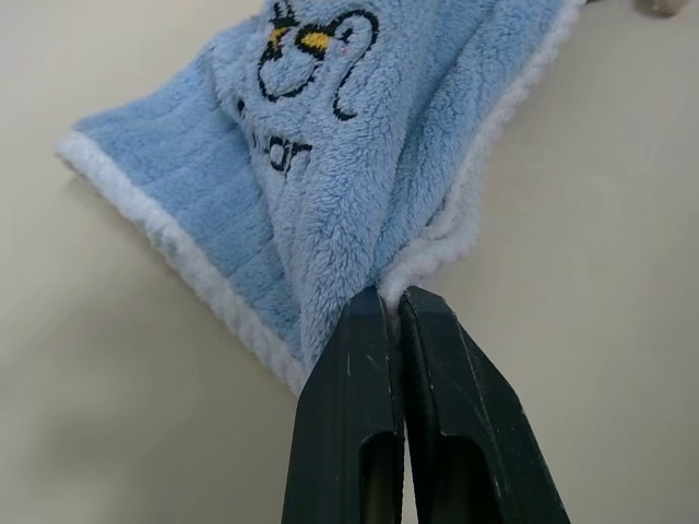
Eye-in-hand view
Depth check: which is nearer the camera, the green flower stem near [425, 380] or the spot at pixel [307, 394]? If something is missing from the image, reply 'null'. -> null
Give a pixel on a cream hem, and its distance along the optical axis in inches. If something is missing from the image, reply 'null'. -> [438, 255], 4 inches
